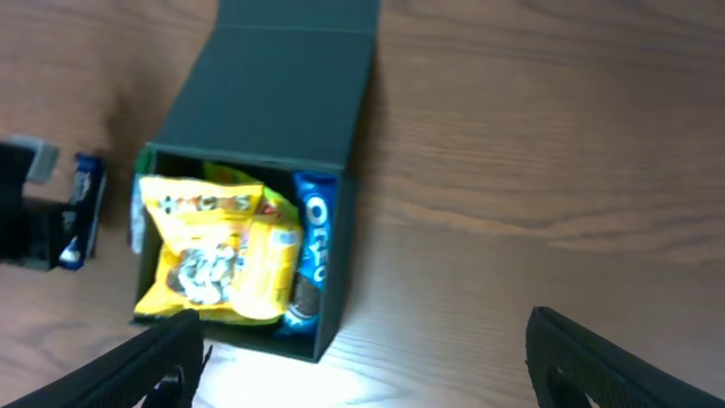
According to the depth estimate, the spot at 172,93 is 46 cm from the camera.
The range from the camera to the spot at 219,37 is 43 cm.
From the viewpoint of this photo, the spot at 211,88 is 39 cm away.
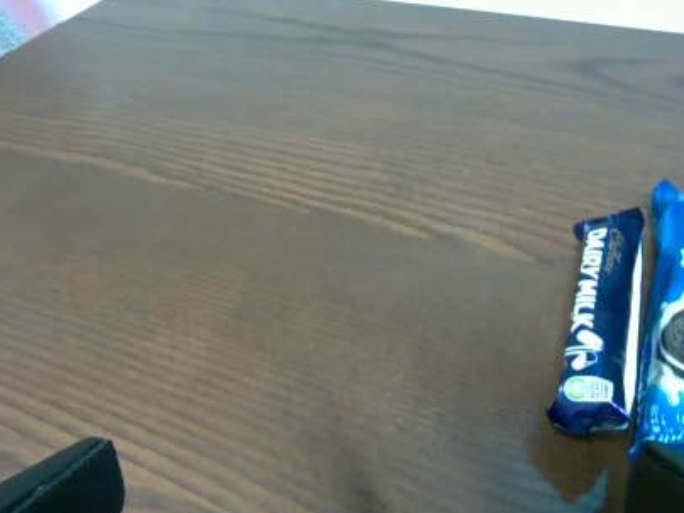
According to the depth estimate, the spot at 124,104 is 46 cm from the camera.
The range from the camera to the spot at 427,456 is 23 cm.
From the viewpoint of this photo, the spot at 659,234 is 28 cm away.
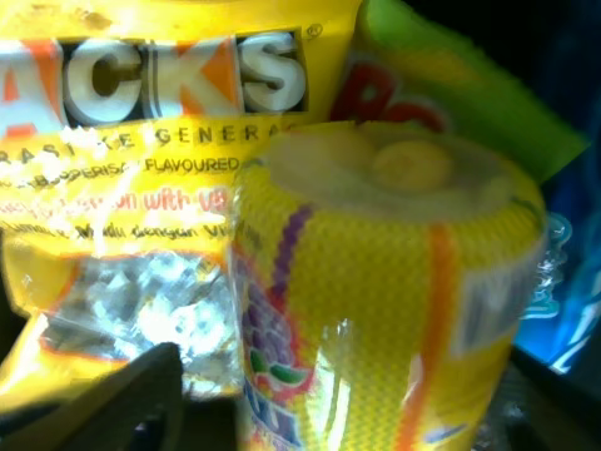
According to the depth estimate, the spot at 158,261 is 11 cm from the camera.
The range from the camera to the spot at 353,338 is 6 cm.
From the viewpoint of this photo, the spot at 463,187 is 7 cm away.
